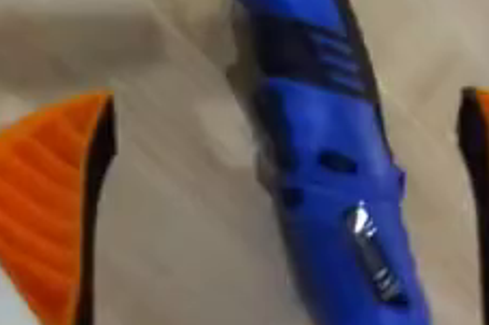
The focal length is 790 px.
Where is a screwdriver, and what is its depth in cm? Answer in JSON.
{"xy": [330, 205], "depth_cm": 31.5}
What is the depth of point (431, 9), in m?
0.369
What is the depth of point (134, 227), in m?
0.326
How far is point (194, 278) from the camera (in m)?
0.337
